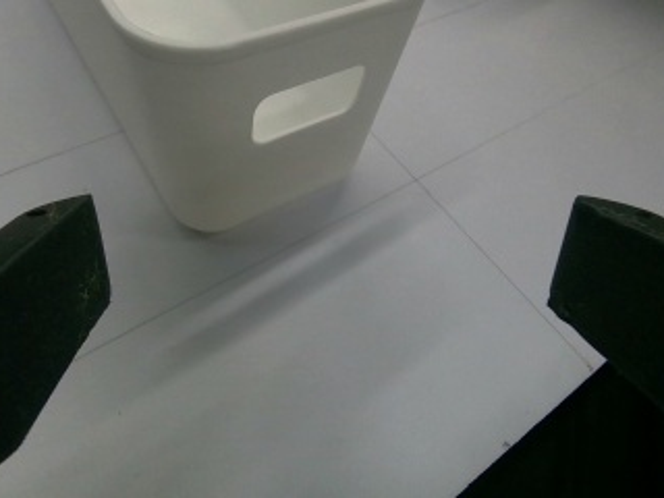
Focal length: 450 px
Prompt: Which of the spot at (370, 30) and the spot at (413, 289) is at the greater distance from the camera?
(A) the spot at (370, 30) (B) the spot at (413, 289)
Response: (B) the spot at (413, 289)

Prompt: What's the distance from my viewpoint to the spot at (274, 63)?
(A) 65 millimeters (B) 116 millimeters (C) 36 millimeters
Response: (B) 116 millimeters

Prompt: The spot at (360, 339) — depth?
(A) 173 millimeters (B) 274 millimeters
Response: (A) 173 millimeters

